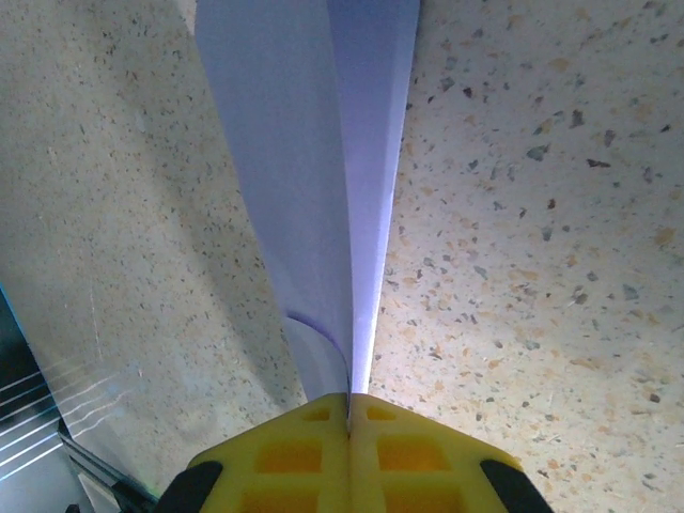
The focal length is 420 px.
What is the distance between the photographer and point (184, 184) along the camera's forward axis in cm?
18.2

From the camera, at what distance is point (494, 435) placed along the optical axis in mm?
124

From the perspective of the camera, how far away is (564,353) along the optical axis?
0.103 m

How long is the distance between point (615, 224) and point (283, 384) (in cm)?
14.4

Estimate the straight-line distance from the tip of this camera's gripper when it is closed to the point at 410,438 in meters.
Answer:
0.025

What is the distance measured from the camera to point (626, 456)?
0.334 feet

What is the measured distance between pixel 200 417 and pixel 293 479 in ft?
0.737

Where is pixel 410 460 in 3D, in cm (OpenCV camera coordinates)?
(1.2, 3.5, 7.2)

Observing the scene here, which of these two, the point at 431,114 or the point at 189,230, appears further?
the point at 189,230

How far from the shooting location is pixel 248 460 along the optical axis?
0.213 feet

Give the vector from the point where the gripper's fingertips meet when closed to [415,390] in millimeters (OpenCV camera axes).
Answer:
(22, 8, 45)

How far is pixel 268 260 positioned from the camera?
0.534 feet

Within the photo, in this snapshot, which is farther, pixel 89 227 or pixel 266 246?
pixel 89 227

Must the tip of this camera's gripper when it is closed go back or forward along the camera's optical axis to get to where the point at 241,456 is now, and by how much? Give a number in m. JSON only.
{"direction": "back", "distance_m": 0.028}

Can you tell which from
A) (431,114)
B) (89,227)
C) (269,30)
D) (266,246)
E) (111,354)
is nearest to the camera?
(431,114)

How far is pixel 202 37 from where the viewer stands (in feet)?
0.475

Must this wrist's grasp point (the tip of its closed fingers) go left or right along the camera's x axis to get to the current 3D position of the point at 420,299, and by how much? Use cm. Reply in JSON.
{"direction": "right", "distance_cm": 2.2}

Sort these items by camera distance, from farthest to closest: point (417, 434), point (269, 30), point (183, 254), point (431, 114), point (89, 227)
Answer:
1. point (89, 227)
2. point (183, 254)
3. point (269, 30)
4. point (431, 114)
5. point (417, 434)

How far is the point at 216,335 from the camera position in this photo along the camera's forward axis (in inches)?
8.22

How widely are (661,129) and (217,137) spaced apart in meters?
0.136

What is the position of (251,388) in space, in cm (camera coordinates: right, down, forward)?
(-4.5, 6.3, 20.5)

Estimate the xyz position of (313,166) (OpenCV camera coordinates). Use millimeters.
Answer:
(-10, -30, 134)

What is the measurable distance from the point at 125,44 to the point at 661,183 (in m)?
0.196

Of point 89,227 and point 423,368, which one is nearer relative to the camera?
point 423,368

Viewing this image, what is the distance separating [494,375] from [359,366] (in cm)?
4.4

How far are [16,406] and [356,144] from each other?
0.683 meters

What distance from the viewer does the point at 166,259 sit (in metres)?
0.215
